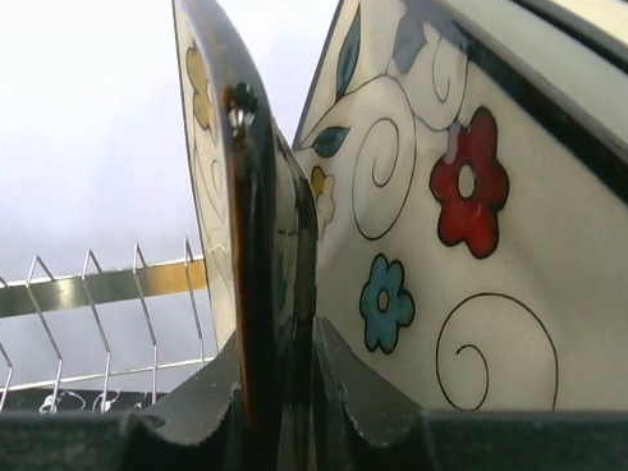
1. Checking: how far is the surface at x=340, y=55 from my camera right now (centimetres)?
22.7 centimetres
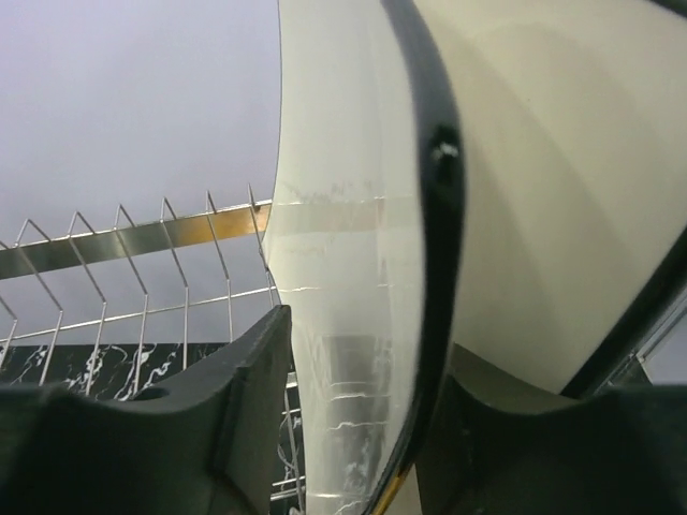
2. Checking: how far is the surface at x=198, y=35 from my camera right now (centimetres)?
33.8 centimetres
